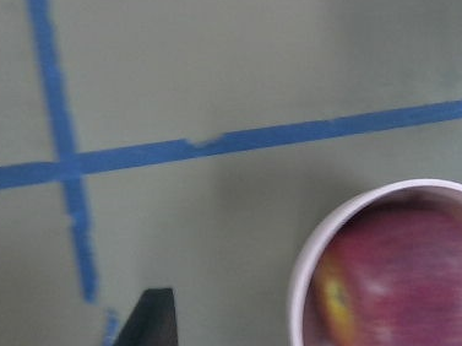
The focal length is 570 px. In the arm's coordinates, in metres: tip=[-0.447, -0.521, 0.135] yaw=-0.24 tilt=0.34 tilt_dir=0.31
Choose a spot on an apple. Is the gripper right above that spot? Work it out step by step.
Apple: at (402, 282)
Where the gripper would land: (259, 238)
Error right in the image ≈ 0.048 m
Error up in the image ≈ -0.011 m
Image right, in the arm's axes = (cos(yaw), sin(yaw)) = (cos(-0.24), sin(-0.24)) = (0.971, -0.238)
Image up, in the arm's axes = (-sin(yaw), cos(yaw)) = (0.238, 0.971)
Move = error right × image right + error up × image up = 0.048 × (0.971, -0.238) + (-0.011) × (0.238, 0.971) = (0.044, -0.022) m
Goal = tip + move = (-0.447, -0.521) + (0.044, -0.022) = (-0.403, -0.543) m
Distance to move = √(0.044² + (-0.022)²) = 0.049 m
Lined up (within 0.02 m)? 0.049 ≥ 0.02, so no
